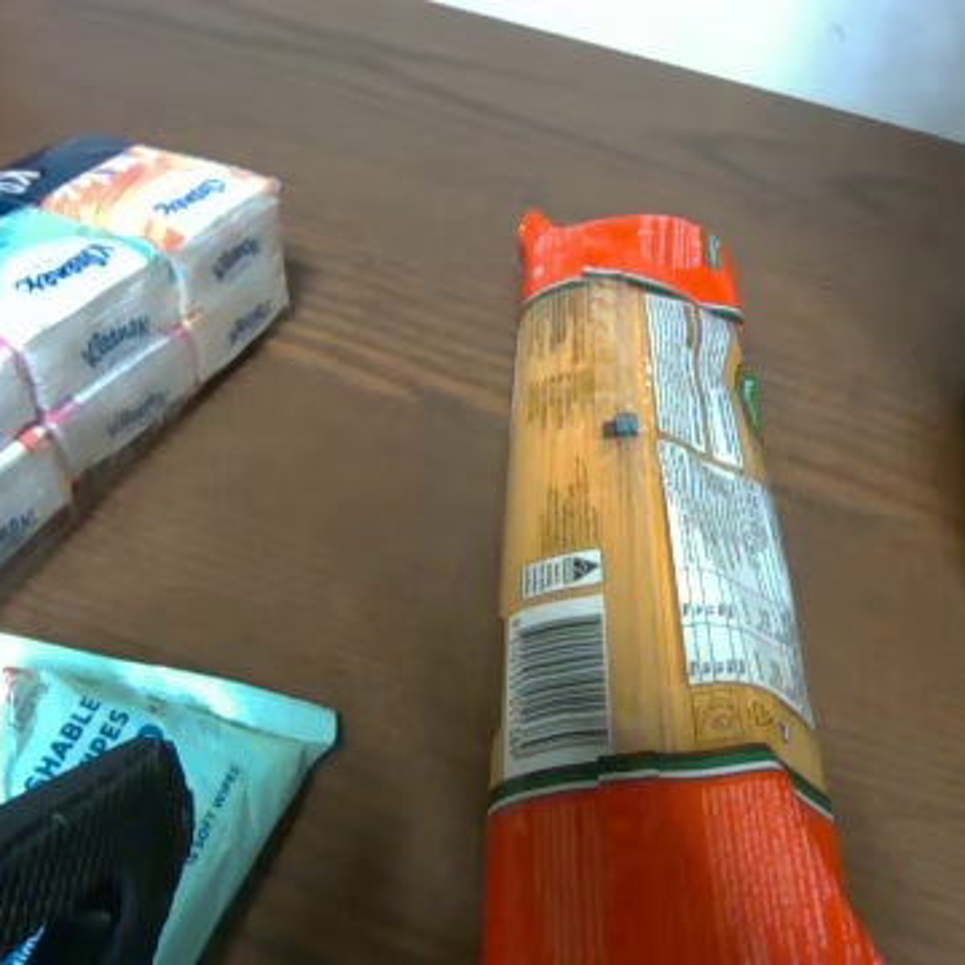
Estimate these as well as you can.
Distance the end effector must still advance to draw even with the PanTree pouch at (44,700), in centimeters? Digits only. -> 6
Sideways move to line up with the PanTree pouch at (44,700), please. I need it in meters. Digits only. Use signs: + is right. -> -0.11
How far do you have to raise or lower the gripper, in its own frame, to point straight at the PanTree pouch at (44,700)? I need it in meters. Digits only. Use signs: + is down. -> 0.04
